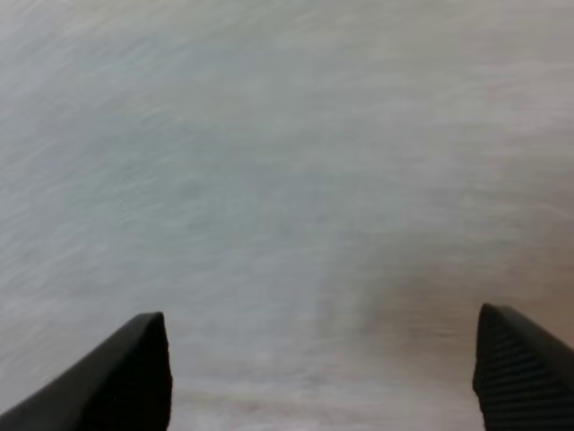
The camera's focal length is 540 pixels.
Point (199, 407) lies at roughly 0.29 meters from the camera.
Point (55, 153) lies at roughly 0.34 meters from the camera.
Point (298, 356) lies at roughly 0.28 meters from the camera.
